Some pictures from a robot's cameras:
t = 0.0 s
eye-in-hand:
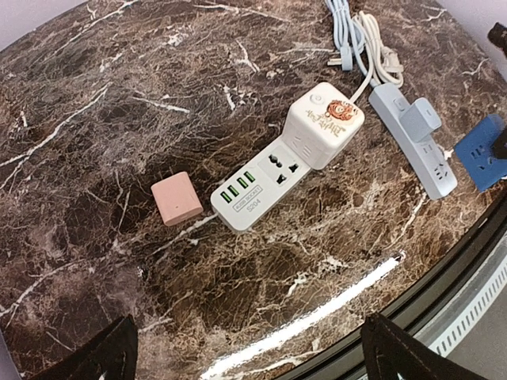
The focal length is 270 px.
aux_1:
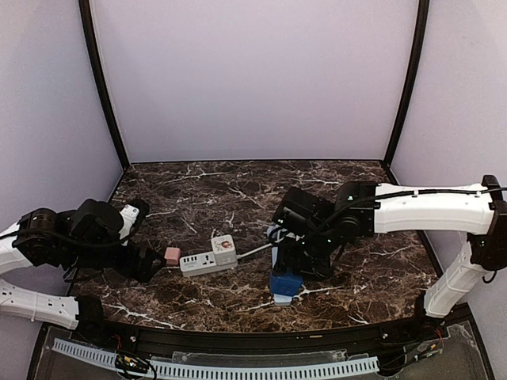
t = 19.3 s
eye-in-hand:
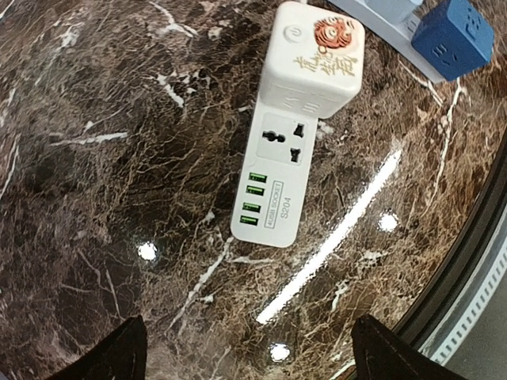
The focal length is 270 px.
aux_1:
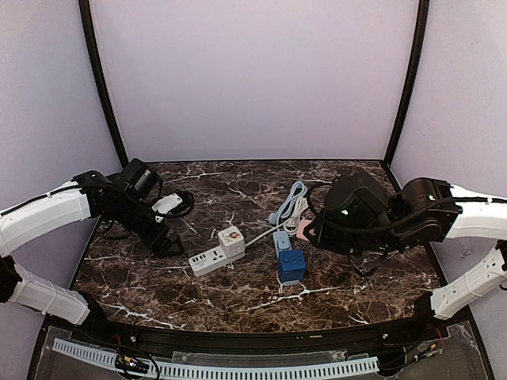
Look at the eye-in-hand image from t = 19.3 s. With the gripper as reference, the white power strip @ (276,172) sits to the right.
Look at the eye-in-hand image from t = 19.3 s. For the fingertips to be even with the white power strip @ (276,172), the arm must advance 5 inches.
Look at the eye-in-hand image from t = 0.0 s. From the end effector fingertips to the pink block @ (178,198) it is 8 inches.
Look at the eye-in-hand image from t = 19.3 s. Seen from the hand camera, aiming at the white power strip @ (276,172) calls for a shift up.
